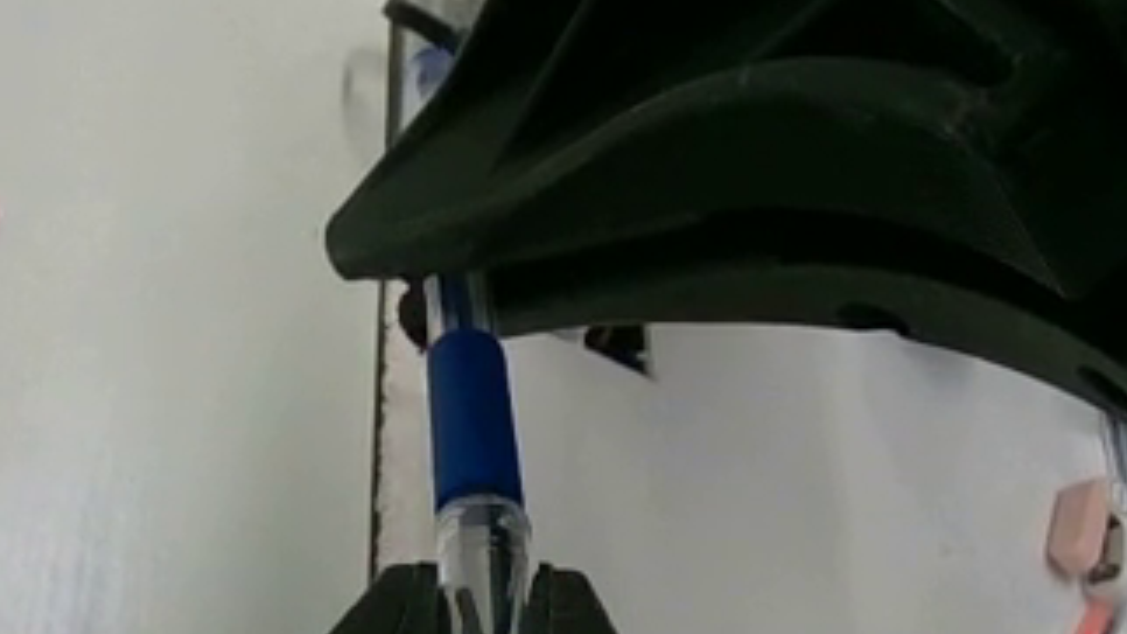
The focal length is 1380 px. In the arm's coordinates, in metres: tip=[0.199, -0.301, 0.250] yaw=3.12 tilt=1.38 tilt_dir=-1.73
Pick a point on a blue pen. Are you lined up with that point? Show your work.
Blue pen: pixel (481, 530)
Where the gripper would land if lowered straight down: (476, 599)
Offset right in the picture ≈ 0.000 m
Offset up in the picture ≈ 0.008 m
Picture right, in the arm's axes = (cos(yaw), sin(yaw)) = (cos(3.12), sin(3.12)) = (-1.000, 0.022)
Picture up, in the arm's axes = (-sin(yaw), cos(yaw)) = (-0.022, -1.000)
Move = offset right * picture right + offset up * picture up = 0.000 * (-1.000, 0.022) + 0.008 * (-0.022, -1.000) = (0.000, -0.008) m
Target = tip + move = (0.199, -0.301) + (0.000, -0.008) = (0.199, -0.309) m
Distance to move = sqrt(0.000^2 + (-0.008)^2) = 0.008 m
Lined up (within 0.02 m)? 0.008 < 0.02, so yes
